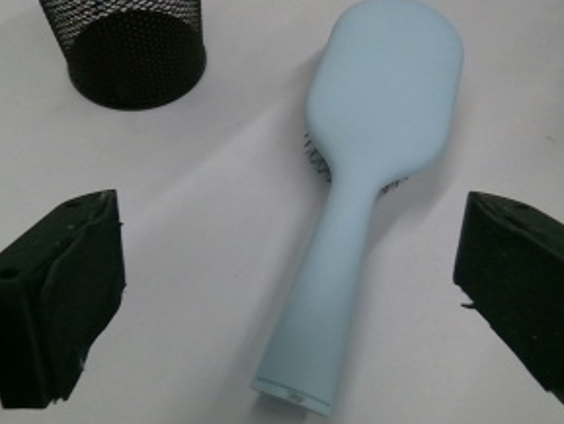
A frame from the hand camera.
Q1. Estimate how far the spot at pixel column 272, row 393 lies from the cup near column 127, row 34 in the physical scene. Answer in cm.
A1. 17 centimetres

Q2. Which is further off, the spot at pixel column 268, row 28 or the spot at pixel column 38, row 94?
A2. the spot at pixel column 268, row 28

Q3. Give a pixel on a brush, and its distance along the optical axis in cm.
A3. column 367, row 157, 20 centimetres

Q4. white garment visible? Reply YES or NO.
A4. NO

